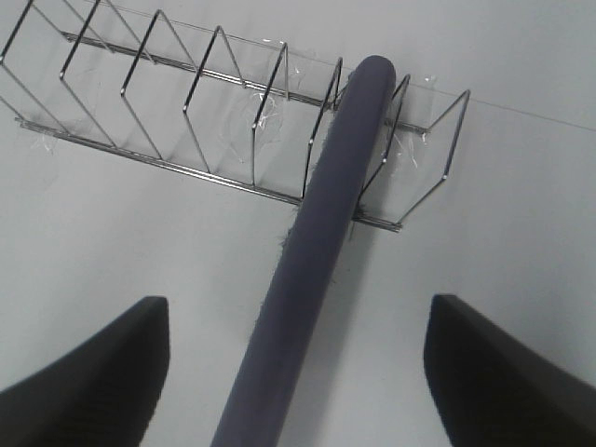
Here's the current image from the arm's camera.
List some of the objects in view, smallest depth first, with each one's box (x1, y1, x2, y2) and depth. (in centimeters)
- dark foam tube: [211, 56, 396, 447], 20.9 cm
- metal wire rack: [0, 0, 470, 232], 38.7 cm

